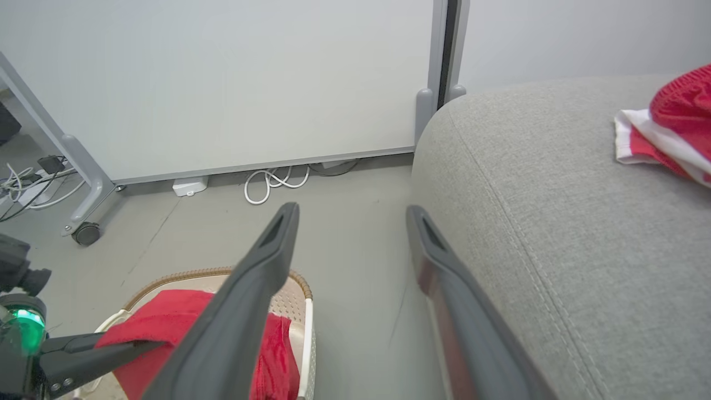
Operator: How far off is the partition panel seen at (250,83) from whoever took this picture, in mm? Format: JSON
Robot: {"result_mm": 629}
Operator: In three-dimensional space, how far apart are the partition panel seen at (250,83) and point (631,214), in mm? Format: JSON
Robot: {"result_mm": 685}
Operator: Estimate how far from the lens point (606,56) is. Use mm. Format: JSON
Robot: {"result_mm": 606}
